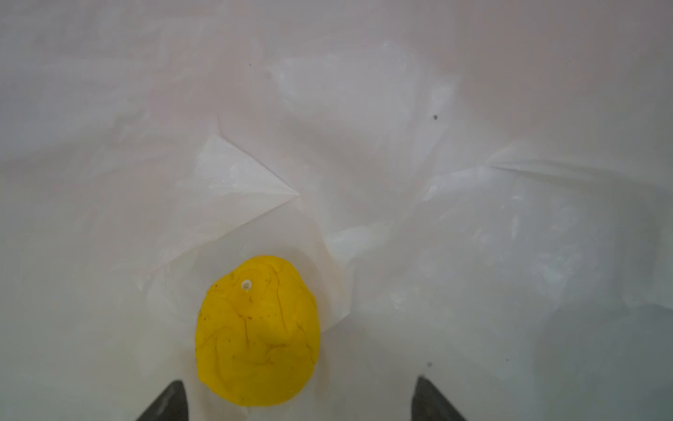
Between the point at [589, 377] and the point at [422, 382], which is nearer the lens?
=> The point at [422, 382]
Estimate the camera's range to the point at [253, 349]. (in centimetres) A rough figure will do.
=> 15 centimeters
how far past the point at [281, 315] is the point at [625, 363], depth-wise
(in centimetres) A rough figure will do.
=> 4 centimeters
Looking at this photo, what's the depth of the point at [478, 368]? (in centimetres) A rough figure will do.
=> 19 centimeters
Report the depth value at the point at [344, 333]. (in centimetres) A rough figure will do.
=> 20 centimeters
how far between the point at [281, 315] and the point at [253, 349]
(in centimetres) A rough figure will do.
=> 2 centimeters
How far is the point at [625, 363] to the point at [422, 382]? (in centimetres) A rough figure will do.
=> 18 centimeters
